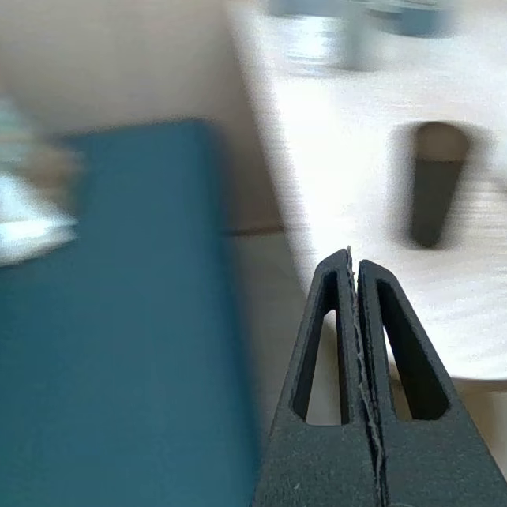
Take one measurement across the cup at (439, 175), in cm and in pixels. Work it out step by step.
Real span ≈ 12.2 cm
Opposite edges: (437, 244), (442, 121)
Span in the image = √((442 − 437)² + (244 − 121)²) = 123 px
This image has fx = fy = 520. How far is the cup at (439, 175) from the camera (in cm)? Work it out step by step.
Depth = focal length × real span ÷ span in the image = 520 × 12.2 ÷ 123 = 51.6 cm
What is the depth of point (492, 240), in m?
0.565
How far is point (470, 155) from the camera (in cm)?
50.2
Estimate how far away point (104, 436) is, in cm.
76.8
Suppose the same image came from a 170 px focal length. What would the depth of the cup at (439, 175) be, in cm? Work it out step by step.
Depth = focal length × real span ÷ span in the image = 170 × 12.2 ÷ 123 = 16.9 cm
